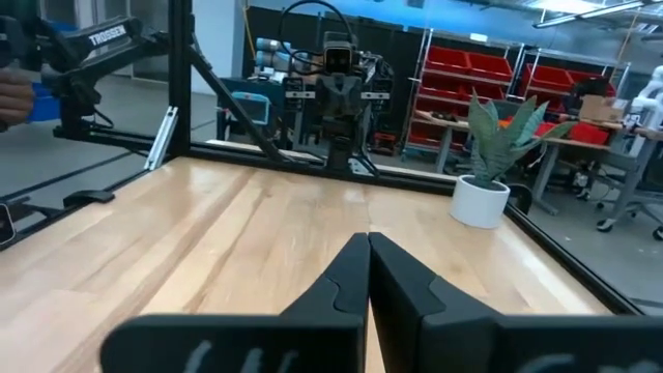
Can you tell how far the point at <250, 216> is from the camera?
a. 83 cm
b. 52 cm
b
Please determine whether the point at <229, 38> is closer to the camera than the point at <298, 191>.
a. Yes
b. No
b
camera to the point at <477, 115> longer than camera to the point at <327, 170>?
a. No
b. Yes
a
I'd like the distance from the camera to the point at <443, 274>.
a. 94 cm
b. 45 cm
b
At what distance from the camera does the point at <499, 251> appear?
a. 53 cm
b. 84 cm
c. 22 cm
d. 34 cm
a
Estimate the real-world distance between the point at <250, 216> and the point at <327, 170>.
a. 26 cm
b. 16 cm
a
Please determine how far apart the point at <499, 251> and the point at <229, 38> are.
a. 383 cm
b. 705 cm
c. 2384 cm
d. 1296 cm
a
